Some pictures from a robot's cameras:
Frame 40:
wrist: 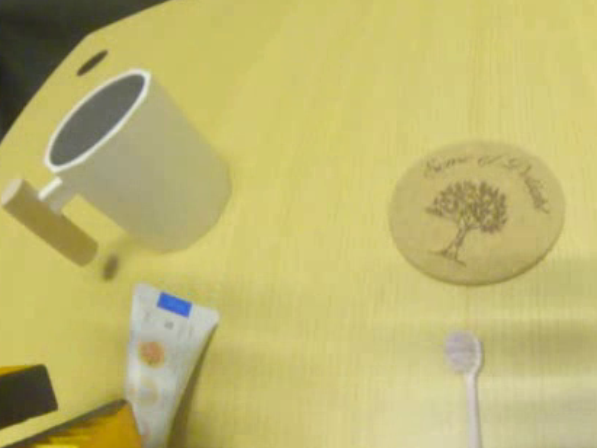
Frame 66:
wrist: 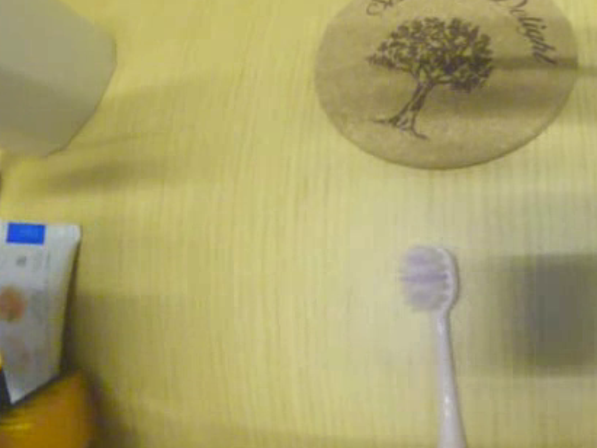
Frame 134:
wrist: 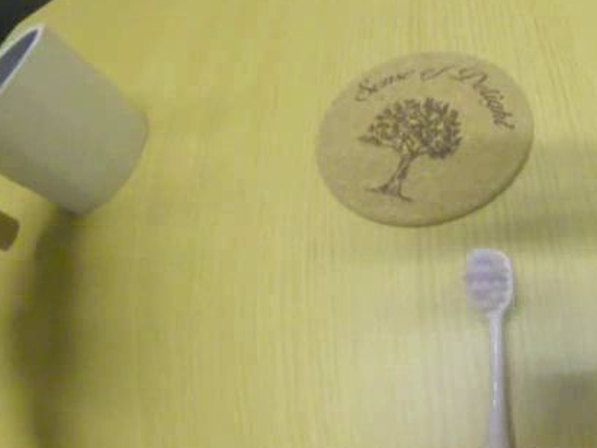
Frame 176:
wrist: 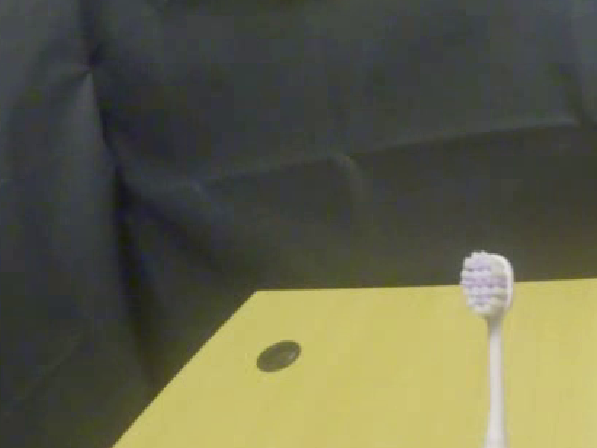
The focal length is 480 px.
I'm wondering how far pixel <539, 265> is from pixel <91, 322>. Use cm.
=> Approximately 85 cm.
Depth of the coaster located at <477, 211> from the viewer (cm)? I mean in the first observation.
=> The camera is 24 cm from the coaster located at <477, 211>.
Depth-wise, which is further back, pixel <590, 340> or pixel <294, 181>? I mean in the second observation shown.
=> It's pixel <294, 181>.
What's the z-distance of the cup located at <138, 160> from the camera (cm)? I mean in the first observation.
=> Around 25 cm.
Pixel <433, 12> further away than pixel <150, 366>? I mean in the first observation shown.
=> Yes.
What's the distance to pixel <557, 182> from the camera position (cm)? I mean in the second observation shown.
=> Somewhere near 14 cm.
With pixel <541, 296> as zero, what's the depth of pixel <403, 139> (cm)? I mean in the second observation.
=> Depth difference is 3 cm.
